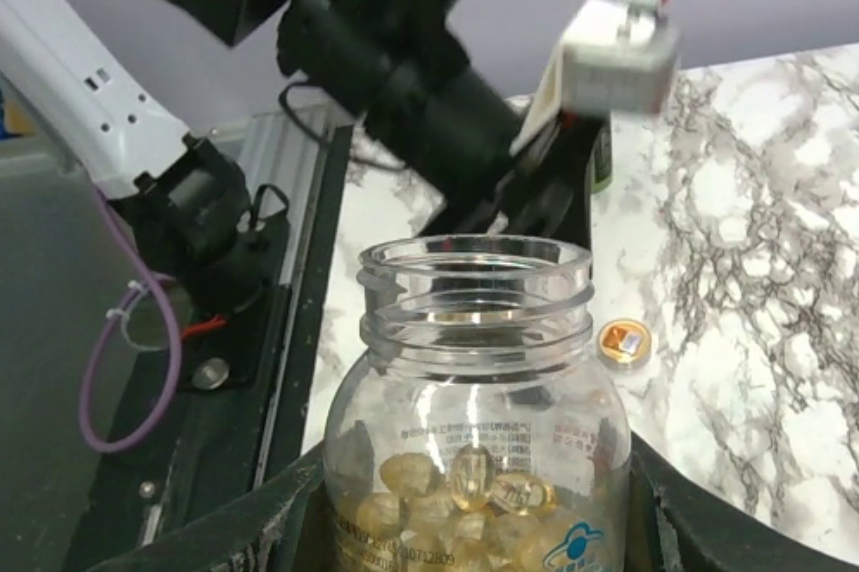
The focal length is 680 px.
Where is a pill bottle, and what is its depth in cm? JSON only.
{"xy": [479, 436], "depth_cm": 9.4}
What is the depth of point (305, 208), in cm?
67.1
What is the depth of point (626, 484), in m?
0.112
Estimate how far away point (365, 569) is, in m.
0.099
